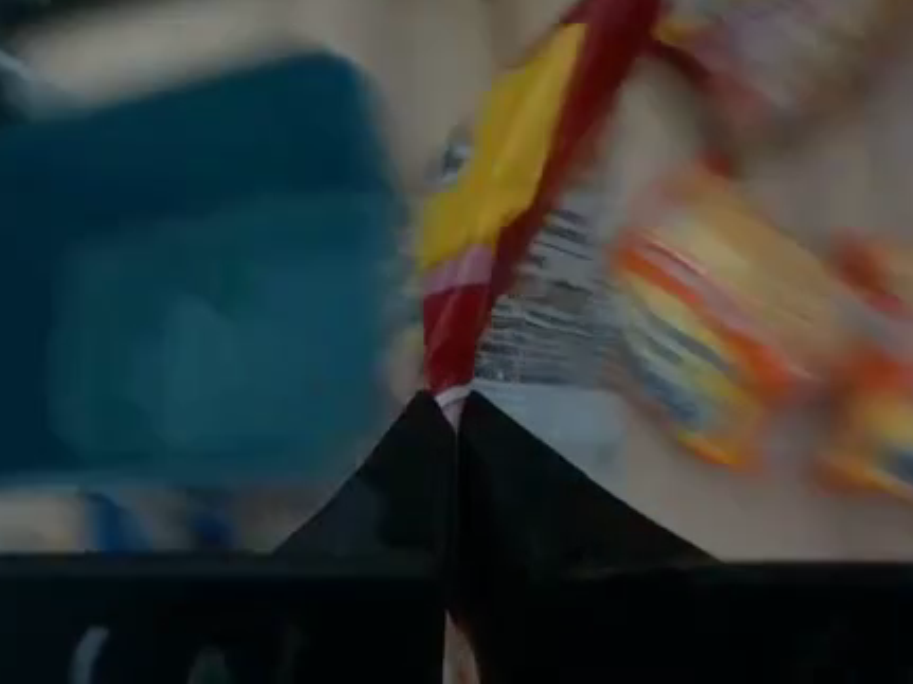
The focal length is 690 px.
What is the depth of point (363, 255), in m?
0.390
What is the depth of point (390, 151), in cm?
40.7
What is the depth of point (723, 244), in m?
0.303
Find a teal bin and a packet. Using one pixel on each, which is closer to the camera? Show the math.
Teal bin: at (147, 291), depth ≈ 42.7 cm
Packet: at (725, 293), depth ≈ 29.6 cm
Depths: 29.6 < 42.7
Closer to the camera: packet
